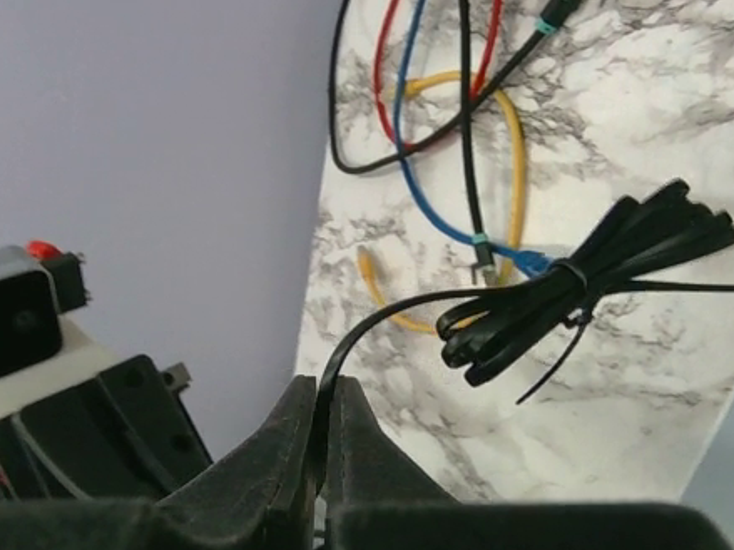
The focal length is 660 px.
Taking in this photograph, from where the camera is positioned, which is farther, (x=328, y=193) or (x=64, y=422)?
(x=328, y=193)

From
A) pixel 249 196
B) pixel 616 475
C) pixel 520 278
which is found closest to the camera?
pixel 616 475

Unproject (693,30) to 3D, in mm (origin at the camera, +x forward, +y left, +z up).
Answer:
(310, -151, 113)

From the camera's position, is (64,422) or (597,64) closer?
(64,422)

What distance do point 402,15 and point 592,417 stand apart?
0.381 meters

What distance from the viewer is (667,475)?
293 mm

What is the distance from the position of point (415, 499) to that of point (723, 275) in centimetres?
25.1

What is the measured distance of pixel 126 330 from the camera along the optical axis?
26.07 inches

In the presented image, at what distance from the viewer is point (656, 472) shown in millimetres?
298

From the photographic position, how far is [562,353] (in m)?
0.359

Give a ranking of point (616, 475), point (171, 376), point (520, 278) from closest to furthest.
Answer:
1. point (171, 376)
2. point (616, 475)
3. point (520, 278)

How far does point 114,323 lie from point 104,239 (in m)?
0.085

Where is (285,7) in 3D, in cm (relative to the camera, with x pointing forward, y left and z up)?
(69.5, 8.6, 27.8)

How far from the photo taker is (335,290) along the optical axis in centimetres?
62.7

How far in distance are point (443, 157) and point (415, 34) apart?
4.11 inches

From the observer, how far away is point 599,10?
0.363m

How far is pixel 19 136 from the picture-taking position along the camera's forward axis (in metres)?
0.603

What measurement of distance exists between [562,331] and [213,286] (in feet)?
1.414

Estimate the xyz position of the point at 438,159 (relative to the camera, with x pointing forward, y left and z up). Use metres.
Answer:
(0.490, -0.053, 0.085)

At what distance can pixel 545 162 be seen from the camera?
38.8cm

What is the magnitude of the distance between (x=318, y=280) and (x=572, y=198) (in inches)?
13.64

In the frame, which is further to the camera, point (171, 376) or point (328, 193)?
point (328, 193)

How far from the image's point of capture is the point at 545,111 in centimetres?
39.3
